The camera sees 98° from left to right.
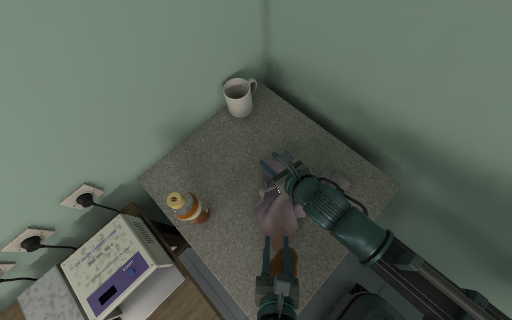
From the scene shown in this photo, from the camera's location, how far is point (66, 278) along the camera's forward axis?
1.797 feet

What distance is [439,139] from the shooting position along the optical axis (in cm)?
48.5

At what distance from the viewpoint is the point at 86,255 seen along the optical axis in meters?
0.53

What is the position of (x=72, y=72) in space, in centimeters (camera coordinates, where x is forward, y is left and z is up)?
(37.4, 30.8, 14.7)

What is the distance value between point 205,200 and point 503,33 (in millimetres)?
637

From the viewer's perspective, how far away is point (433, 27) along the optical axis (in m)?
0.35

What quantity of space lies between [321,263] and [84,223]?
65.1 cm

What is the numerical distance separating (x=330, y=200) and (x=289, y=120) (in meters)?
0.37

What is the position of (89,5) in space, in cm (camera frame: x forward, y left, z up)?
(33.4, 25.0, 23.2)

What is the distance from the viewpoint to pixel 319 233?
1.840 ft

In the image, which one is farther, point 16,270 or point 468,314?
point 16,270

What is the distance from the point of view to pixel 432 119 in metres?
0.47

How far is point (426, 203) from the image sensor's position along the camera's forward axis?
2.179 feet

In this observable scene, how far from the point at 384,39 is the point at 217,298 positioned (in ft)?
4.42

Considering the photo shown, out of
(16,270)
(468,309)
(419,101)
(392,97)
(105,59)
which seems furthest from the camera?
(16,270)

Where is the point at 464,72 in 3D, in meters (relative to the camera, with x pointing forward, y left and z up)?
(0.367, -0.343, 0.144)

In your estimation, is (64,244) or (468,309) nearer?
(468,309)

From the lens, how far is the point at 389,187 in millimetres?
592

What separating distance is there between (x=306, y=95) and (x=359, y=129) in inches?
7.82

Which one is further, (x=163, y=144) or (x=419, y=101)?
(x=163, y=144)

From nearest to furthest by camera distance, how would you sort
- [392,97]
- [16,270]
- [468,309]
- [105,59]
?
[468,309]
[105,59]
[392,97]
[16,270]

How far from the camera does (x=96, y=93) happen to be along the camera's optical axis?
423 millimetres

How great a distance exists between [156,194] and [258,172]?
0.973ft
